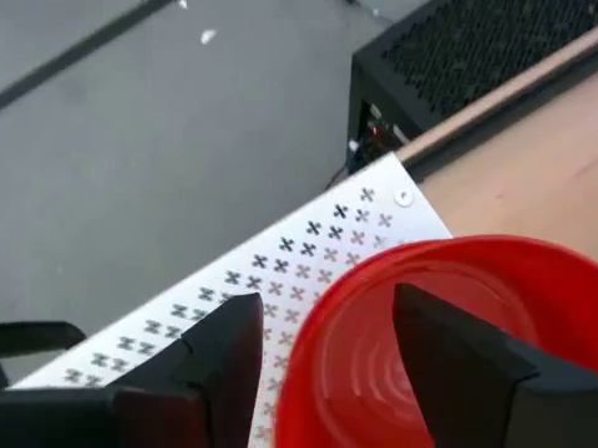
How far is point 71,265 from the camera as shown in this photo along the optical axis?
4.189ft

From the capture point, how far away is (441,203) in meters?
0.349

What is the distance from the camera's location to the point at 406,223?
210mm

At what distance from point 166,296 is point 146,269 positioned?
3.704 feet

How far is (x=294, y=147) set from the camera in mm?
1278

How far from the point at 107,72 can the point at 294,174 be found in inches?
30.90

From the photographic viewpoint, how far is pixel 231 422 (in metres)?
0.072

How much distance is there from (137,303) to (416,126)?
3.222ft

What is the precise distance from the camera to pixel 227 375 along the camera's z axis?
0.069 metres

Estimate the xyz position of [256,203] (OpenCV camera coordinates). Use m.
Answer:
(-0.135, -0.063, 1.253)

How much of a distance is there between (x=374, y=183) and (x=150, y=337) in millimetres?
141

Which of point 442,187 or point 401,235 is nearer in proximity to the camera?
point 401,235

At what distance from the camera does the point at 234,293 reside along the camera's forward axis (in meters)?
0.204

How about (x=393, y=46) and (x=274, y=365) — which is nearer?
(x=274, y=365)

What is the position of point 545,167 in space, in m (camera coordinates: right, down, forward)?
(0.209, -0.048, 0.347)

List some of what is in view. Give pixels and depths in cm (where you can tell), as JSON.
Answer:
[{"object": "black perforated box", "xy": [484, 51], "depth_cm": 65.9}, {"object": "rack", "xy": [297, 250], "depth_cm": 20.9}, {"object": "red bowl", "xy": [346, 366]}]

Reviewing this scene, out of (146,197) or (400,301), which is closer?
(400,301)

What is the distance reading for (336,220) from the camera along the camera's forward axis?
212 millimetres
